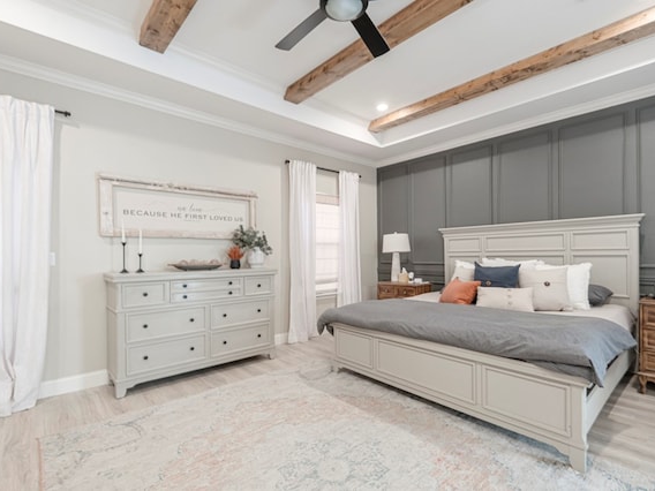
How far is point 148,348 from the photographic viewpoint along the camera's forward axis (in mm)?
3146

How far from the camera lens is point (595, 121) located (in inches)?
143

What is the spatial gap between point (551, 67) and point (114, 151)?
4.32m

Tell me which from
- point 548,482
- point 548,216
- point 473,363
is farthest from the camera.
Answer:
point 548,216

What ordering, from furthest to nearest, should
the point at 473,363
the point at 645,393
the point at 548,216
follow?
the point at 548,216, the point at 645,393, the point at 473,363

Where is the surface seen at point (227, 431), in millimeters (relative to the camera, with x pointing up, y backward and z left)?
(-1297, -2392, 693)

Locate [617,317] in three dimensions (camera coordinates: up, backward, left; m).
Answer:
(-0.61, -2.82, -2.44)

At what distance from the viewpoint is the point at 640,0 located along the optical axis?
2493 mm

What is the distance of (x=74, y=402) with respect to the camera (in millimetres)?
2906

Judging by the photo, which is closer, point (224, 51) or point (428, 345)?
point (428, 345)

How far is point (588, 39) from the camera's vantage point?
2.88 m

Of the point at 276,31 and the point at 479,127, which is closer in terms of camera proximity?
the point at 276,31

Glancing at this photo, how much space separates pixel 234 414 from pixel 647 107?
188 inches

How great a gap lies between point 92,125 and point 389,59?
291cm

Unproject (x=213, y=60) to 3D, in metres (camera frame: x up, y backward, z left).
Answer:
(1.81, -3.36, 1.11)

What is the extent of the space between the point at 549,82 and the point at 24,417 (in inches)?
219

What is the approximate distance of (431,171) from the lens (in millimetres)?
5191

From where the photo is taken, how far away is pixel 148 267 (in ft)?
11.7

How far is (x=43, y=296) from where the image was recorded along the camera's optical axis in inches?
115

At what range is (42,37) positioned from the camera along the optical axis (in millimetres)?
2620

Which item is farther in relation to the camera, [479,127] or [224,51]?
[479,127]

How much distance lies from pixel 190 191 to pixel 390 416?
3.05 meters

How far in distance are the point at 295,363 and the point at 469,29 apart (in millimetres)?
3623
